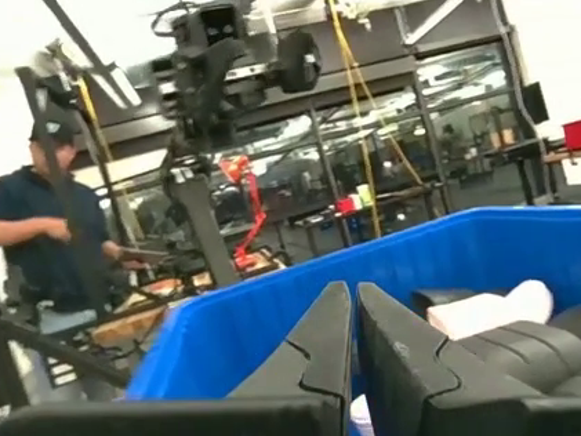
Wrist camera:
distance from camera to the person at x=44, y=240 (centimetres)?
From the lens, the person at x=44, y=240 is about 220.7 cm away.

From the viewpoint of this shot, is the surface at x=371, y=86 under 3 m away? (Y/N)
N

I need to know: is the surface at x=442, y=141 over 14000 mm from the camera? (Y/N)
N

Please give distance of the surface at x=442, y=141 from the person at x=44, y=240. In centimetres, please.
The estimated distance from the person at x=44, y=240 to the surface at x=442, y=141 is 503.2 cm.

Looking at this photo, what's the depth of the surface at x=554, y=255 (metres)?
The range from the camera to the surface at x=554, y=255 is 0.472 m.

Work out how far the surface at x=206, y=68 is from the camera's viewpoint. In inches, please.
The z-distance from the camera to the surface at x=206, y=68 is 18.4 in.

